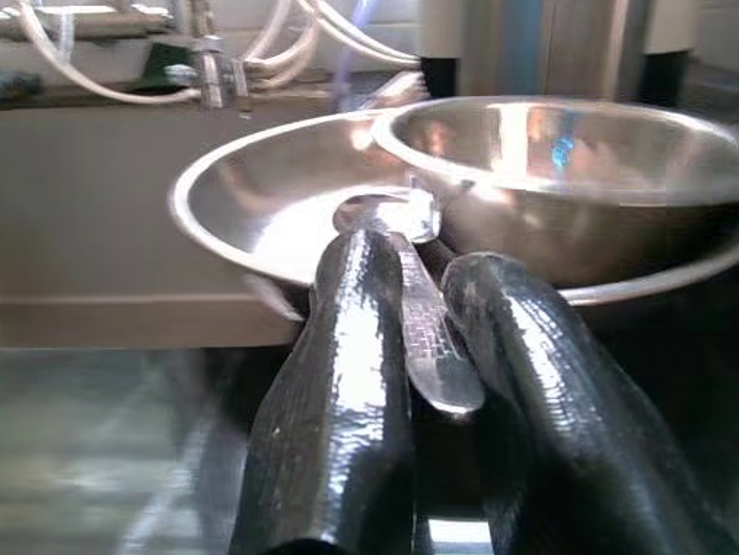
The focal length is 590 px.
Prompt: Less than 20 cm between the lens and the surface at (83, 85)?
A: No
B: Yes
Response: A

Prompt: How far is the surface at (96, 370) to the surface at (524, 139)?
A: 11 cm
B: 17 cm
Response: B

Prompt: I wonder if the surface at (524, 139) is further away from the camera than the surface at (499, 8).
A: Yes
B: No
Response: B

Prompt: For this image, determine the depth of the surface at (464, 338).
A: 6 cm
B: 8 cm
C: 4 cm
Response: B

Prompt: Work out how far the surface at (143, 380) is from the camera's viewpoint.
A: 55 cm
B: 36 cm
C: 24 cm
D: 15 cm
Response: D

